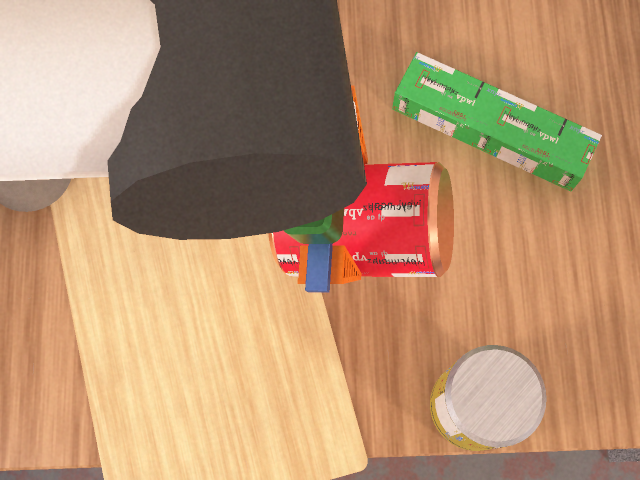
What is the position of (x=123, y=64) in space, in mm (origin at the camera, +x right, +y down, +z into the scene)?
(-70, -62, 304)

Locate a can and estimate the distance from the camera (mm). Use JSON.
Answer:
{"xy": [488, 399], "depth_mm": 620}

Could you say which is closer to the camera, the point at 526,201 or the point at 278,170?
the point at 278,170

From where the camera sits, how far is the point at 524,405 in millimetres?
618

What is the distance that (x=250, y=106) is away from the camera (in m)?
0.297

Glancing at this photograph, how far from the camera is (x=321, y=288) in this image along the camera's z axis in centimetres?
46.8

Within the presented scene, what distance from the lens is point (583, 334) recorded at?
2.432ft

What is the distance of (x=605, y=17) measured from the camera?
82.1 cm

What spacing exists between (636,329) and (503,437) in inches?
8.00

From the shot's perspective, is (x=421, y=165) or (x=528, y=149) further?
(x=528, y=149)

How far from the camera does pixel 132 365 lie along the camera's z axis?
2.421 ft

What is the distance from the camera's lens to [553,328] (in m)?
0.743

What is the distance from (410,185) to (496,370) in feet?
0.588

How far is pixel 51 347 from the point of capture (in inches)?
29.37

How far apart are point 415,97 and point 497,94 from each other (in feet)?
0.240

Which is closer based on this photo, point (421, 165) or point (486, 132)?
point (421, 165)

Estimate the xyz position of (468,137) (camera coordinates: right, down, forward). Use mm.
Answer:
(135, -93, 775)

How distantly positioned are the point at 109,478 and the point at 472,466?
1.037 meters
